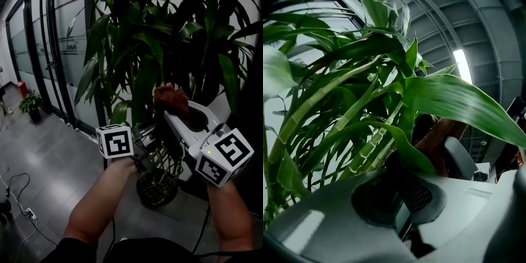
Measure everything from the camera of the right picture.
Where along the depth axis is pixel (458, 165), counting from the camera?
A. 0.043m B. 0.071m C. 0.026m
B. 0.071m
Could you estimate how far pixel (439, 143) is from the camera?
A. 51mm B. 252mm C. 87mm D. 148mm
C. 87mm
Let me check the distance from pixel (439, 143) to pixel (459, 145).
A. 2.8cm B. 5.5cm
A. 2.8cm
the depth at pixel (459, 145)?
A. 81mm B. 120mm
A. 81mm
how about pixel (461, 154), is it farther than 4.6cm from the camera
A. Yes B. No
A. Yes
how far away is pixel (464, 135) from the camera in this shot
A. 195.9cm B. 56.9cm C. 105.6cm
A. 195.9cm
